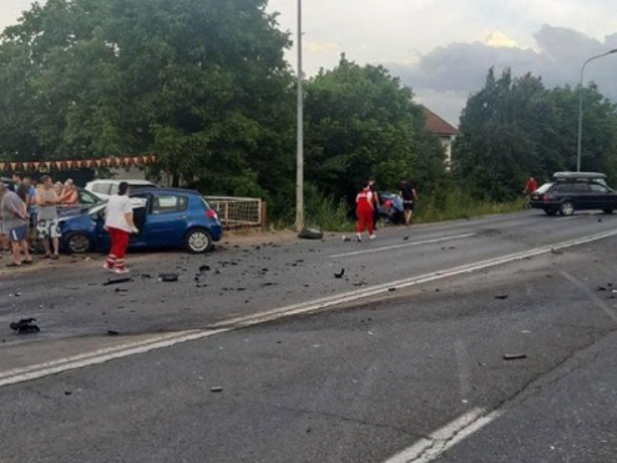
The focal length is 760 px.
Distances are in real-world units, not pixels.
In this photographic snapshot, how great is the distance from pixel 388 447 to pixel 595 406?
176 cm

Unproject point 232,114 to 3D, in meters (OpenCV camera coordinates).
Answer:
(-2.72, -4.20, 27.40)

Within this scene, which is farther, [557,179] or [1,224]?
[557,179]

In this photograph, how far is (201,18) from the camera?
2675cm

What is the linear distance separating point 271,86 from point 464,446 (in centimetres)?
2596

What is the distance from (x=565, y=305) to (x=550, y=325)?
1.48 m

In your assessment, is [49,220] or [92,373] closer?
[92,373]

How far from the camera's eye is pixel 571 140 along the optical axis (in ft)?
202

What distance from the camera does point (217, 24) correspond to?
88.9 feet

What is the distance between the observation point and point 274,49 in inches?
1152

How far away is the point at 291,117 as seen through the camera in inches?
1191

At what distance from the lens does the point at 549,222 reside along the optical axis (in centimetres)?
2774

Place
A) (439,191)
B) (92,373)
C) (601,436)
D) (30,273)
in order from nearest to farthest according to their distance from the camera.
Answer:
(601,436)
(92,373)
(30,273)
(439,191)

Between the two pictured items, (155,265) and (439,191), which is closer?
(155,265)

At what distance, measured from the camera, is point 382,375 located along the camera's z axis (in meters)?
6.23

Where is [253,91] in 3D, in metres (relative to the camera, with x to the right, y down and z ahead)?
(-2.07, -5.29, 28.93)

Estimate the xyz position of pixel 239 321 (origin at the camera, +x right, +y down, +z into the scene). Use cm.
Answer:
(-77, 101, 863)

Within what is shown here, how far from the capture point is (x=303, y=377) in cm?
617

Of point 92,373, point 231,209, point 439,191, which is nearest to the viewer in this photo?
point 92,373

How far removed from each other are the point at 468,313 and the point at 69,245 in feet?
34.8

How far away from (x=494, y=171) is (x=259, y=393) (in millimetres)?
49039

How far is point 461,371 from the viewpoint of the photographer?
636 centimetres

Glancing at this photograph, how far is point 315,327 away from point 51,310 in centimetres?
370
